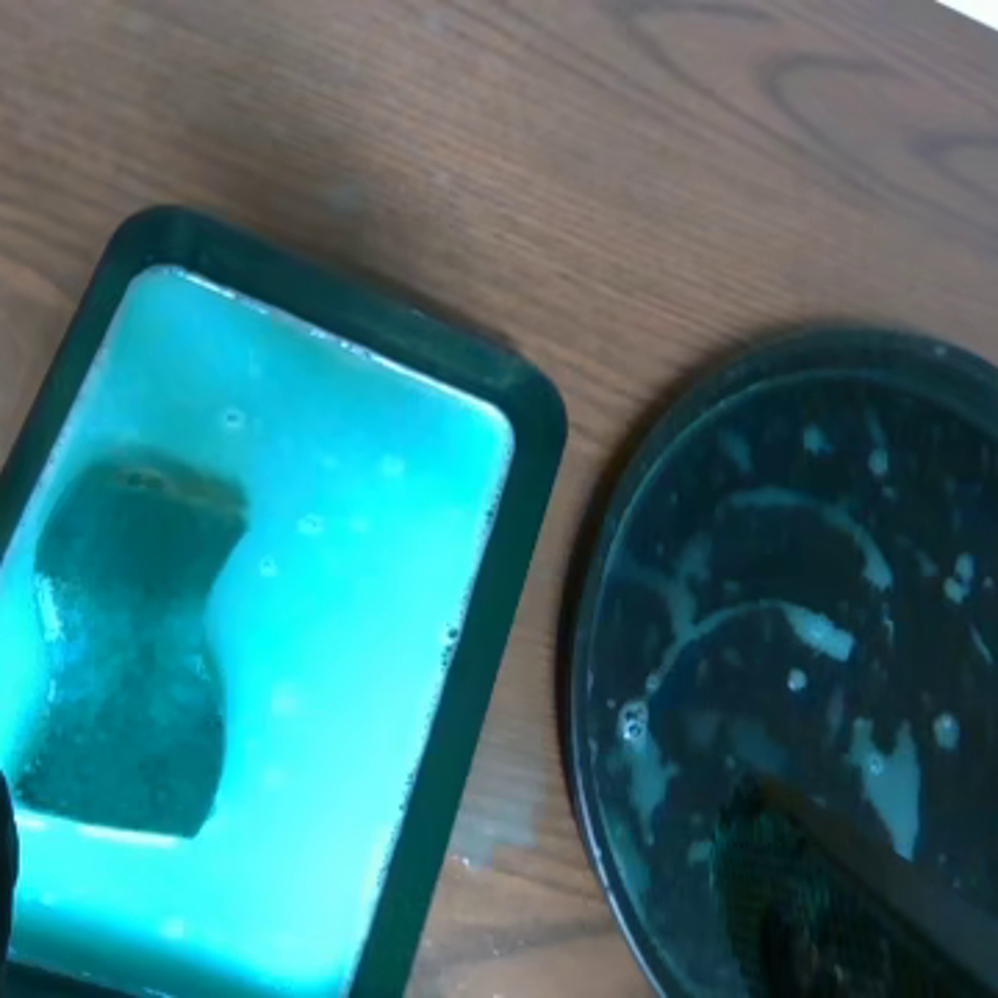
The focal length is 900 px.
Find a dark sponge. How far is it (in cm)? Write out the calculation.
Pixel: (139, 652)
Opposite edges: (112, 823), (150, 454)
Apparent size = sqrt((150 - 112)^2 + (823 - 454)^2) = 371 px
True size: about 13.1 cm
Distance = focal length * true size / apparent size = 900 * 13.1 / 371 = 31.8 cm
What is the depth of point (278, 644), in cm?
33.9
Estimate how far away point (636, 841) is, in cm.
36.8
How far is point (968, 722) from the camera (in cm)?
42.7
